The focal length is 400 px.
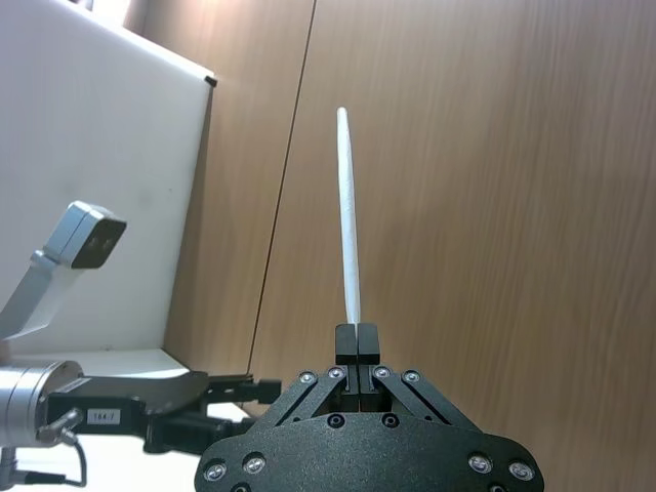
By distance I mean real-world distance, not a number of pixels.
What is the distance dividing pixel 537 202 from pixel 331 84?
390 mm

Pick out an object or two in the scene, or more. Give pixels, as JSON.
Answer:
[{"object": "straw", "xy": [349, 215]}]

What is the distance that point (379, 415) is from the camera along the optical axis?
11.8 centimetres

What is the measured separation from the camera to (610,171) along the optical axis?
370 millimetres

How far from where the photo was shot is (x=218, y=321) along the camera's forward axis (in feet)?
2.650

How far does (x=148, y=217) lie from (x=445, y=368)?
71.1cm

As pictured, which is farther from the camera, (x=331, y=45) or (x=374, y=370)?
(x=331, y=45)

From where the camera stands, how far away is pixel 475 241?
456 millimetres

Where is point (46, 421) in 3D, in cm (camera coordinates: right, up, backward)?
(-20.1, -12.5, -28.3)

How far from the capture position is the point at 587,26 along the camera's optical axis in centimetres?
39.7

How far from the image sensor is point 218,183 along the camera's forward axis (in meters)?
0.868

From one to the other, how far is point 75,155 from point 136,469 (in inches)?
22.95

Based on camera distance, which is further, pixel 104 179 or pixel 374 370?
pixel 104 179

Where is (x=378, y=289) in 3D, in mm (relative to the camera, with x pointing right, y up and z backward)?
(66, -59, -544)

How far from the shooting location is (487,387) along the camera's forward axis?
1.394ft

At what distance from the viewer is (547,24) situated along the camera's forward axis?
42.5cm

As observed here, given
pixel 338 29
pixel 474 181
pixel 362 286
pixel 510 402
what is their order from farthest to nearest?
pixel 338 29 > pixel 362 286 > pixel 474 181 > pixel 510 402

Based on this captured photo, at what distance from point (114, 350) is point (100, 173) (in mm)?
382
